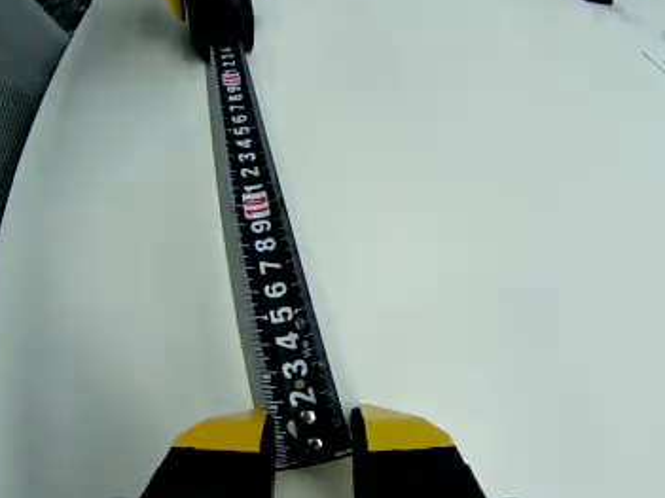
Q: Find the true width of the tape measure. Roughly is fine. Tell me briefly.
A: Close to 3 cm.
